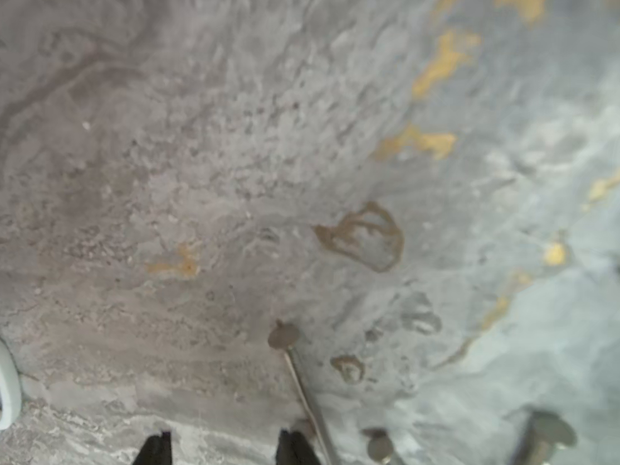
[request] what depth is pixel (160, 445) at
(in cm) Answer in JSON.
[reply] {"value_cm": 8.1}
[request] How much distance lies between pixel (76, 158) and pixel (160, 445), point to point in cm? Answer in JSON.
[reply] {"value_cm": 6.4}
[request] What's the straight distance from pixel (233, 366) over to pixel (589, 258) in cm? Answer in JSON.
[reply] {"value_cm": 7.7}
[request] Depth difference? pixel (233, 366) vs. pixel (589, 258). (in cm) Answer in JSON.
[reply] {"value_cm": 2.4}
[request] In this image, which is closer: pixel (76, 158) or pixel (33, 391)? Answer in JSON.
[reply] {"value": "pixel (76, 158)"}
[request] What depth would a depth sensor at the camera report for pixel (258, 68) in cm? Answer in JSON.
[reply] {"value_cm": 6.4}
